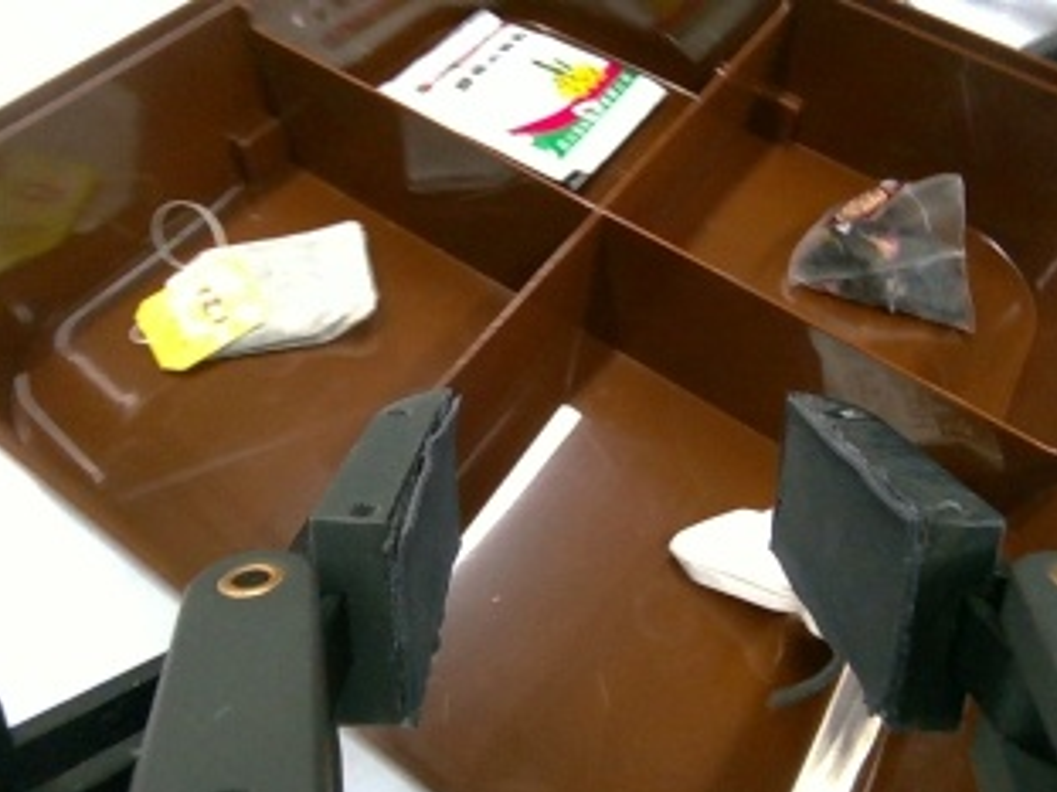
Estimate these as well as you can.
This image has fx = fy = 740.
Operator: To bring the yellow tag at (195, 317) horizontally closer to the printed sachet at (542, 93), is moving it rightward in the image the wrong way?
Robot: no
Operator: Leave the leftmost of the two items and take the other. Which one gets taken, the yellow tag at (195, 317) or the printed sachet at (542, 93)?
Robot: the printed sachet
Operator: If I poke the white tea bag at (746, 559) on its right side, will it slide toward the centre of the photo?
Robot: yes
